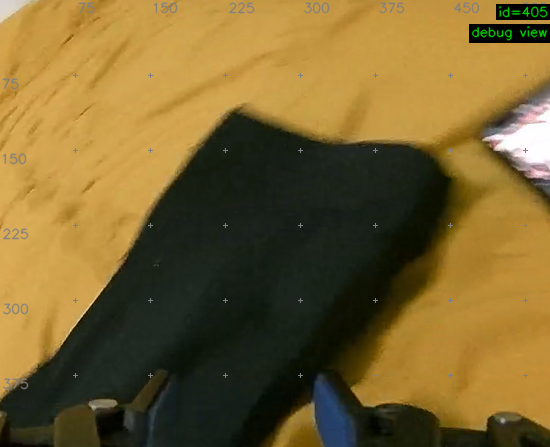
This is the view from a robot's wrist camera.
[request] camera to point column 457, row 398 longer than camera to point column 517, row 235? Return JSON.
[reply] {"estimate": false}
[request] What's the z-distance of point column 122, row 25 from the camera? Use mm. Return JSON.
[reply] {"estimate_mm": 876}
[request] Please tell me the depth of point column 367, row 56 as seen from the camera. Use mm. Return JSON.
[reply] {"estimate_mm": 367}
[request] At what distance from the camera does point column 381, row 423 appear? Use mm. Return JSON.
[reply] {"estimate_mm": 96}
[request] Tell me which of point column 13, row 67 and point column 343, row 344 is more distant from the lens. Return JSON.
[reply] {"estimate": "point column 13, row 67"}
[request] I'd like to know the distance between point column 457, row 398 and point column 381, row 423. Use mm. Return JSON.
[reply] {"estimate_mm": 96}
